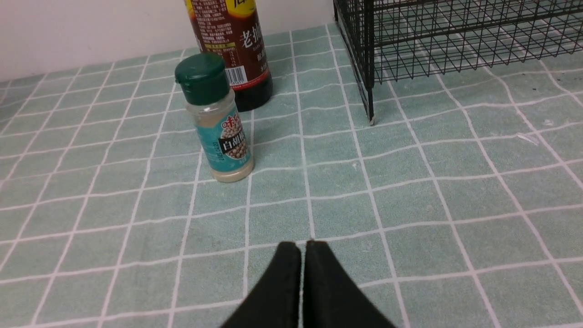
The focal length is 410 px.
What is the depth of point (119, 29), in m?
0.539
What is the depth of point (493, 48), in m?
0.444
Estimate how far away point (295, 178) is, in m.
0.341
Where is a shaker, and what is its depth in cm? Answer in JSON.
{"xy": [218, 123], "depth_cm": 30.9}
